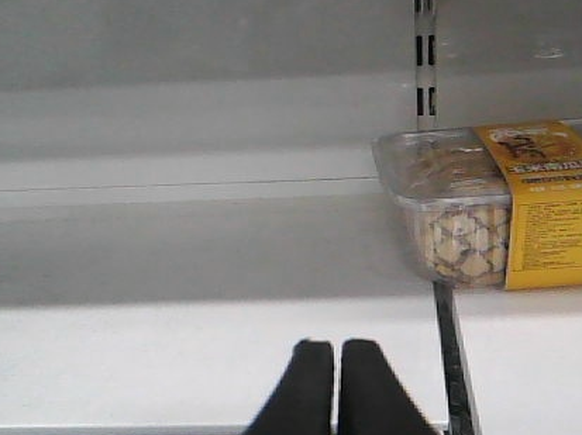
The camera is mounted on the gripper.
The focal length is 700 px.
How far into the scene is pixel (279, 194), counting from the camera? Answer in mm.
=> 726 mm
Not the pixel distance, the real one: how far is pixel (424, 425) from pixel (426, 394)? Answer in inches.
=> 13.9 in
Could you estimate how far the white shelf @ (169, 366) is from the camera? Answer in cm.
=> 48.3 cm
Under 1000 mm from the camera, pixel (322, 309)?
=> yes
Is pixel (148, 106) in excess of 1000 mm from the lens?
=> no
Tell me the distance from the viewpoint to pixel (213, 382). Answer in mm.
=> 461 mm
